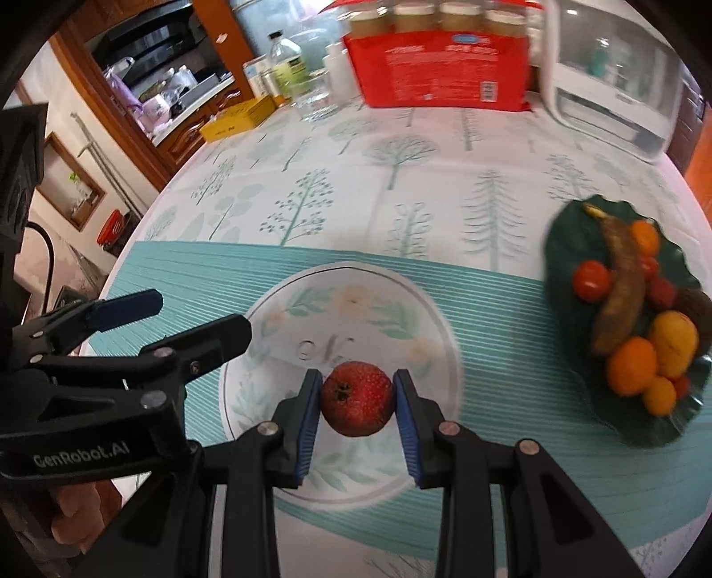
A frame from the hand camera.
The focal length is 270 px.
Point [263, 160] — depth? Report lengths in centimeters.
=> Close to 37.6 centimeters.
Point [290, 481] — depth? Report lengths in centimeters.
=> Close to 6.5 centimeters.
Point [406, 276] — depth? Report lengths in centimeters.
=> Close to 22.1 centimeters.
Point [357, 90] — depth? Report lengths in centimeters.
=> Close to 41.6 centimeters.
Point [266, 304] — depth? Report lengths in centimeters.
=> Close to 24.4 centimeters.
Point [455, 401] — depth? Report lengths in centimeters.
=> Close to 17.0 centimeters.
